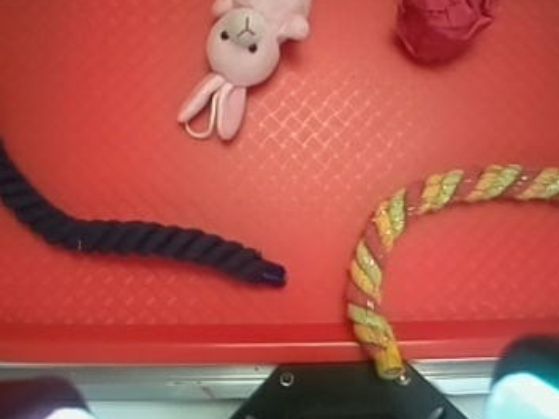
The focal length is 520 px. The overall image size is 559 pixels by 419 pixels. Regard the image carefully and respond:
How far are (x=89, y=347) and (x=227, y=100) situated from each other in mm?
145

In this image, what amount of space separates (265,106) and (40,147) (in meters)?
0.12

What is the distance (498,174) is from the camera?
268 millimetres

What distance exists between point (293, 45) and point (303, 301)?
139mm

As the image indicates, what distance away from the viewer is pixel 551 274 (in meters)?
0.27

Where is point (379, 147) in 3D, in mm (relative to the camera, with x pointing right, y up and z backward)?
(54, 33, -282)

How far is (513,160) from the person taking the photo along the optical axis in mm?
279

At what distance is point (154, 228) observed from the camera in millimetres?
258

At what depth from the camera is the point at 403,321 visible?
0.893 ft

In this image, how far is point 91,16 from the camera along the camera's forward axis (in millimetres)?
293

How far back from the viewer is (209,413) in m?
0.27

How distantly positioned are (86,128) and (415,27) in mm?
182

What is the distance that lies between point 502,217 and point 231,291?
0.15m

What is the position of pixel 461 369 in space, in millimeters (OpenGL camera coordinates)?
(97, -85, -271)

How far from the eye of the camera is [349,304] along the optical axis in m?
0.26

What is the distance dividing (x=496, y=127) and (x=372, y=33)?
0.09m

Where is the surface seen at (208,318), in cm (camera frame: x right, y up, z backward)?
(-3.8, -5.8, -27.8)

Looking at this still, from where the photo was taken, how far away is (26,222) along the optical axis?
0.911ft
